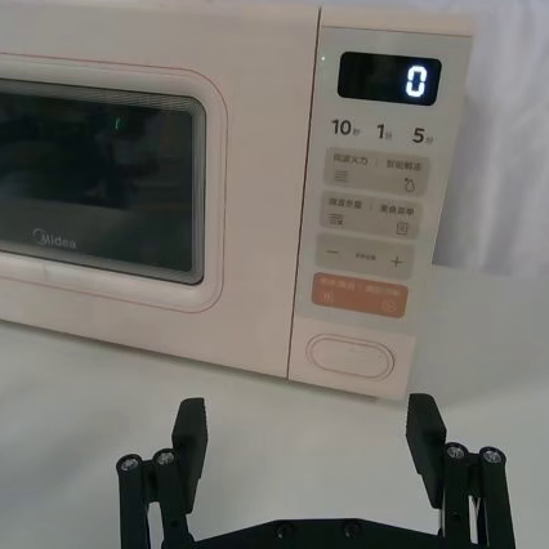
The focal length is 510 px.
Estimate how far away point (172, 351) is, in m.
0.38
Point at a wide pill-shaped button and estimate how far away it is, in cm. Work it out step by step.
Pixel: (348, 356)
Edges: (306, 349), (393, 364)
Span in the image = sqrt((393 - 306)^2 + (364 - 349)^2) = 88 px
True span: about 5.9 cm
Distance = focal length * true span / span in the image = 510 * 5.9 / 88 = 34.2 cm
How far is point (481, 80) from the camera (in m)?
0.60
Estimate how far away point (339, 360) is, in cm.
34.2
